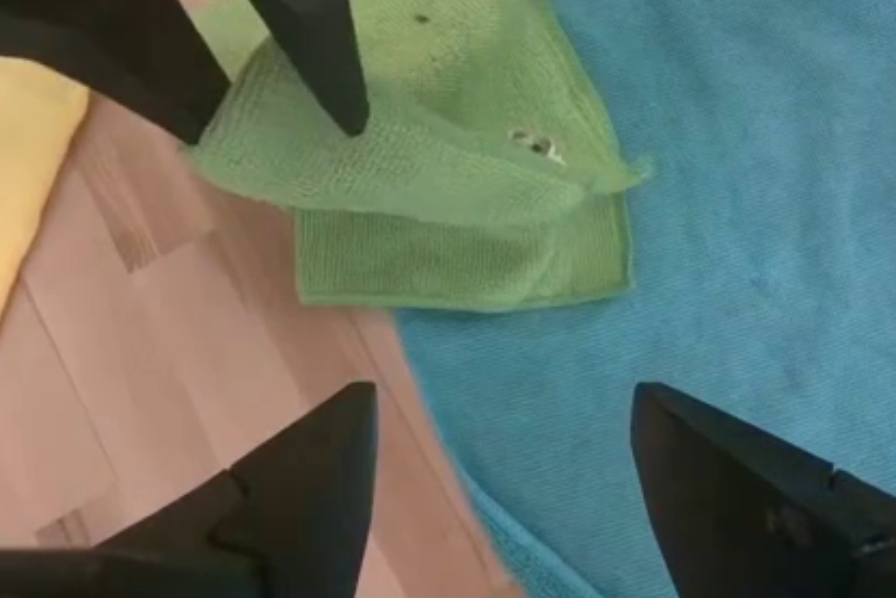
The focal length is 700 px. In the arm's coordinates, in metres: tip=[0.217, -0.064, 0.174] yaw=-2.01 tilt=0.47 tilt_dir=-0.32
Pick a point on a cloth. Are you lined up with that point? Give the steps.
Cloth: pixel (871, 303)
Going straight down, the gripper lands at: (491, 379)
Error right in the picture ≈ 0.157 m
Error up in the picture ≈ 0.032 m
Picture right, in the arm's axes = (cos(yaw), sin(yaw)) = (cos(-2.01), sin(-2.01)) = (-0.425, -0.905)
Picture up, in the arm's axes = (-sin(yaw), cos(yaw)) = (0.905, -0.425)
Move = error right * picture right + error up * picture up = 0.157 * (-0.425, -0.905) + 0.032 * (0.905, -0.425) = (-0.038, -0.156) m
Target = tip + move = (0.217, -0.064) + (-0.038, -0.156) = (0.179, -0.220) m
Length of the move = sqrt((-0.038)^2 + (-0.156)^2) = 0.161 m
Lined up (within 0.02 m)? 0.161 >= 0.02, so no
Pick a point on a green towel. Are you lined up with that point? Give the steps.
Green towel: pixel (458, 206)
Going straight down, the gripper lands at: (491, 379)
Error right in the picture ≈ -0.012 m
Error up in the picture ≈ 0.058 m
Picture right, in the arm's axes = (cos(yaw), sin(yaw)) = (cos(-2.01), sin(-2.01)) = (-0.425, -0.905)
Picture up, in the arm's axes = (-sin(yaw), cos(yaw)) = (0.905, -0.425)
Move = error right * picture right + error up * picture up = -0.012 * (-0.425, -0.905) + 0.058 * (0.905, -0.425) = (0.058, -0.014) m
Target = tip + move = (0.217, -0.064) + (0.058, -0.014) = (0.275, -0.078) m
Length of the move = sqrt(0.058^2 + (-0.014)^2) = 0.060 m
Lined up (within 0.02 m)? 0.060 >= 0.02, so no
